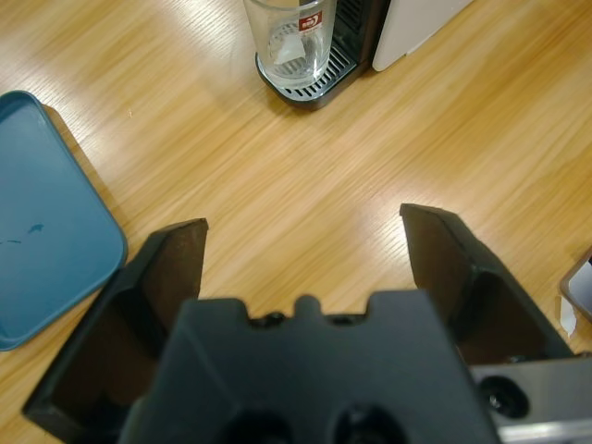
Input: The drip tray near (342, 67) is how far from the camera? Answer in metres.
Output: The depth is 0.263 metres.
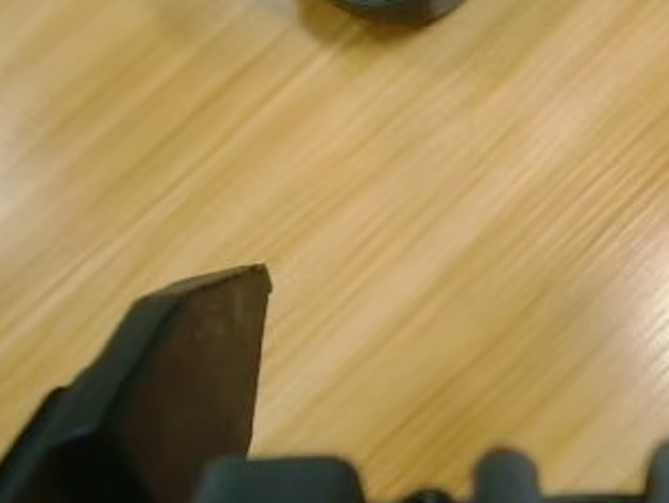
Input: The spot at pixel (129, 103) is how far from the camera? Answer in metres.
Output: The depth is 0.282 metres.
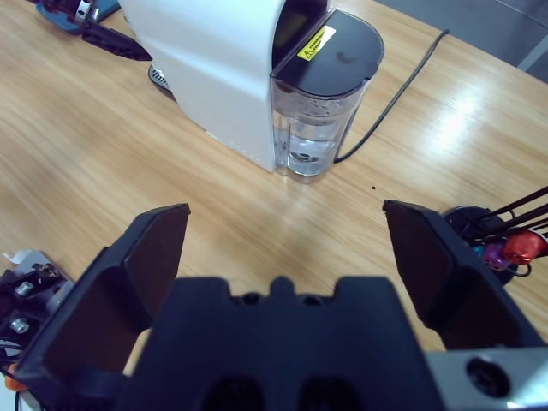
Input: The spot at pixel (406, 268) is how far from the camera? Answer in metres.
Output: The depth is 0.099 metres.
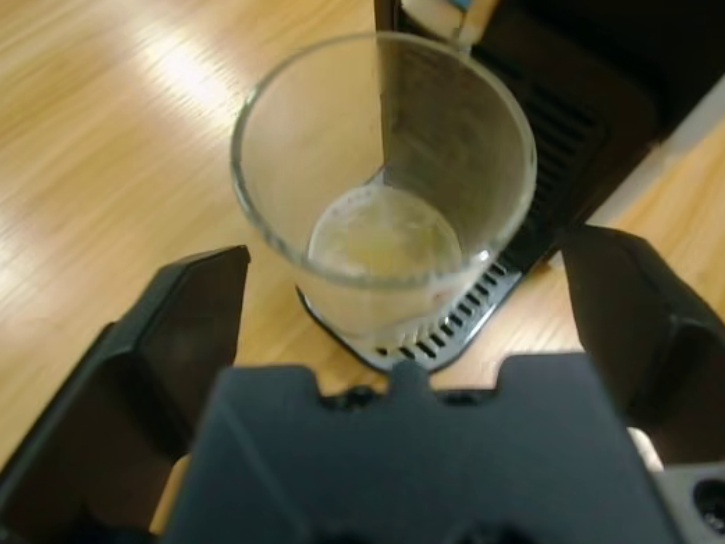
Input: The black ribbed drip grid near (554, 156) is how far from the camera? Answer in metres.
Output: The depth is 0.115 metres.
